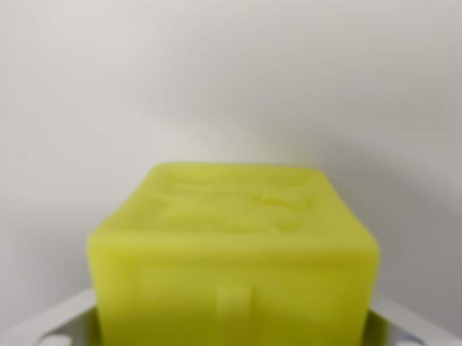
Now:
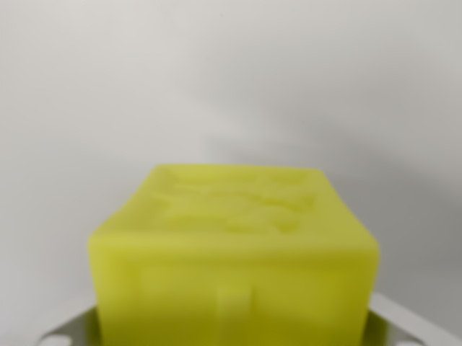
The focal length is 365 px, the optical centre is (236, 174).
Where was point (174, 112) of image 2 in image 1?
[138, 136]
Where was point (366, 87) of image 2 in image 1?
[443, 96]
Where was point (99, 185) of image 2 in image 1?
[27, 245]
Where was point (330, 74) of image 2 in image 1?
[386, 76]
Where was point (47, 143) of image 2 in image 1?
out of view
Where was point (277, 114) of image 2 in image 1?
[301, 138]
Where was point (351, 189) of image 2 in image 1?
[413, 252]
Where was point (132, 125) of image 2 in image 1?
[73, 155]
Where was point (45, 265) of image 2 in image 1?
out of view
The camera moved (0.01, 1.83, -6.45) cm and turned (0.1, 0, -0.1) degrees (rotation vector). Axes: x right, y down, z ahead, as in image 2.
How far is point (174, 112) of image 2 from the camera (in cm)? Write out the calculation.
Match in image 1: (138, 136)
Lens distortion: small
With the camera's turn undone = (138, 136) rotated by (-0.1, 0, 0.1) degrees = (138, 136)
Parallax in x = 138 - 174 = -36 px
Pixels from centre = 138 - 236 = -98 px
Depth = (focal length * move right - pixels from centre * move ahead) / parallax = (365 * 0.01 - (-98) * (-6.45)) / (-36) = (3.65 - 632.1) / (-36) = -628.45 / (-36) = 17.5 cm
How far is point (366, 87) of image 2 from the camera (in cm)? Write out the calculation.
Match in image 1: (443, 96)
Lens distortion: small
With the camera's turn undone = (443, 96) rotated by (-0.1, 0, 0.1) degrees = (443, 97)
Parallax in x = 443 - 366 = 77 px
Pixels from centre = 443 - 236 = 207 px
Depth = (focal length * move right - pixels from centre * move ahead) / parallax = (365 * 0.01 - 207 * (-6.45)) / 77 = (3.65 - (-1335.15)) / 77 = 1338.8 / 77 = 17.4 cm
